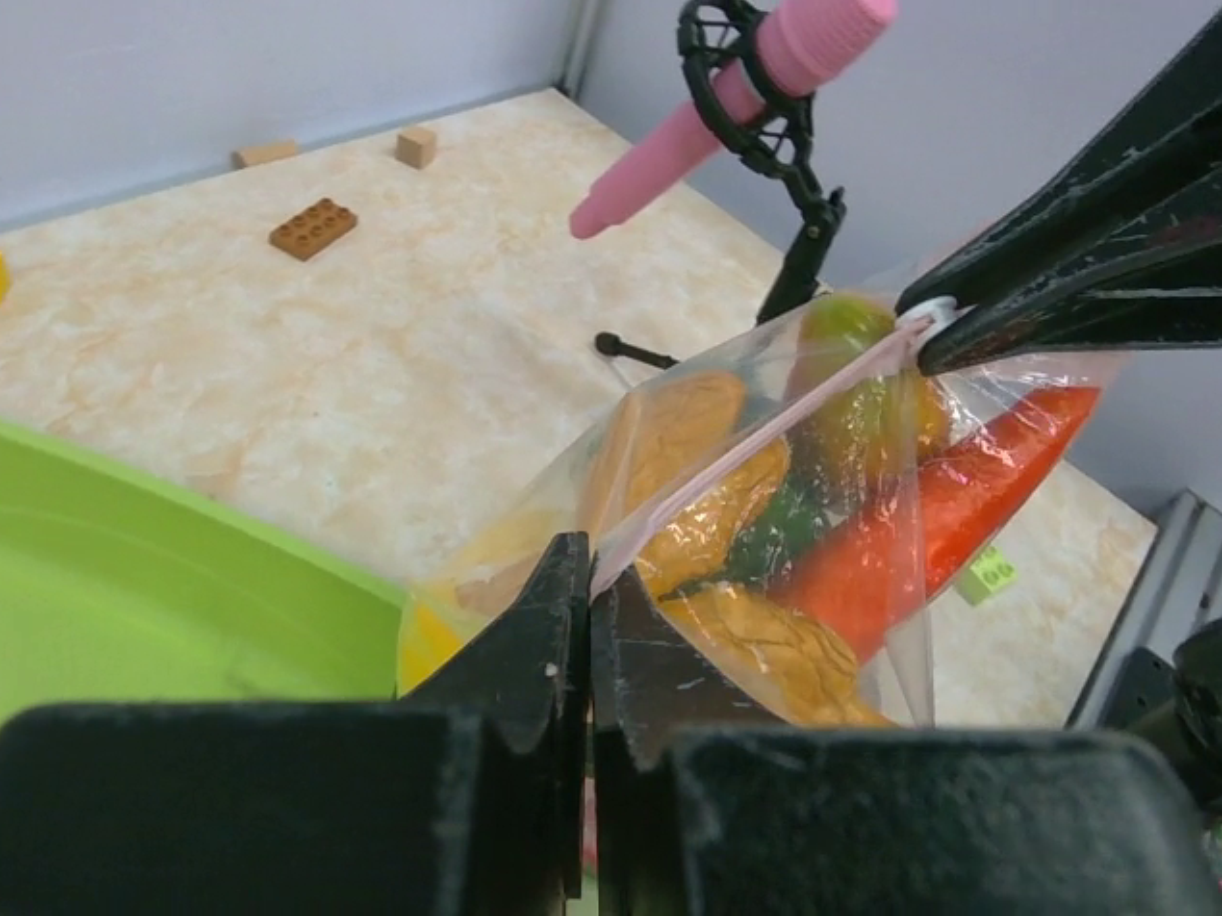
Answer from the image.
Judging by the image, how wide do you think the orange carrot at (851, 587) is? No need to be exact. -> 0.03 m.
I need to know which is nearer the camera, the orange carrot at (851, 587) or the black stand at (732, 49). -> The orange carrot.
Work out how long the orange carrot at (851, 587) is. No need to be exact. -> 0.09 m.
